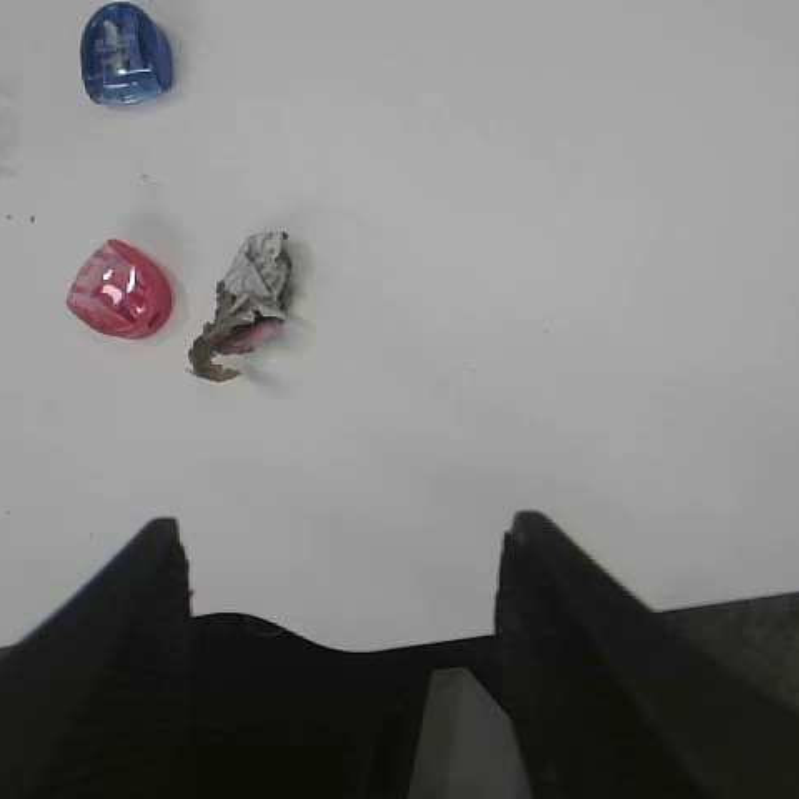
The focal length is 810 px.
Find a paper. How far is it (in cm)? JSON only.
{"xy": [255, 287], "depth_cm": 34.4}
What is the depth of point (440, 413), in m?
0.335
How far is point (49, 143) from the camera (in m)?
0.375
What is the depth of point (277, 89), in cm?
35.5
